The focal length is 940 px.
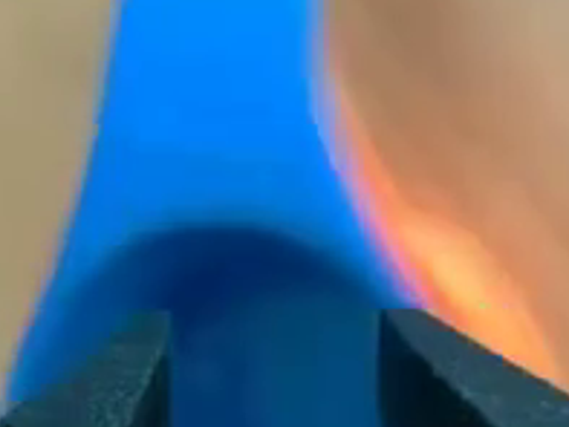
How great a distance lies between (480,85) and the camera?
17.7cm

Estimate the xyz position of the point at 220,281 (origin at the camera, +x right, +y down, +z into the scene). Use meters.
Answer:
(-0.011, 0.011, 0.151)

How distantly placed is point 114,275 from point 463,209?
0.225 feet

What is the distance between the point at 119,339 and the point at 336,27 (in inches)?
4.34

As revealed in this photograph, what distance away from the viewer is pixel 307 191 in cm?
14.6

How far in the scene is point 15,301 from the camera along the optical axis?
0.729 ft

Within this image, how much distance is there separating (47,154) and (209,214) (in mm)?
86

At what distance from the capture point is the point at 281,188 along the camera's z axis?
146 millimetres

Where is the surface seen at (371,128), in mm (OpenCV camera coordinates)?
(17, -17, 186)

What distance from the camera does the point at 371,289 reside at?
0.150m

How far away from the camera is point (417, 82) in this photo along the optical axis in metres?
0.182

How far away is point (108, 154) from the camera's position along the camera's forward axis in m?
0.150

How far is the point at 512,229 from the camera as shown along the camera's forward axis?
0.175m

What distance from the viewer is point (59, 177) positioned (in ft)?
0.711

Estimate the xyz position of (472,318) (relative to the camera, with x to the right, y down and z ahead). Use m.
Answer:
(0.034, 0.019, 0.178)
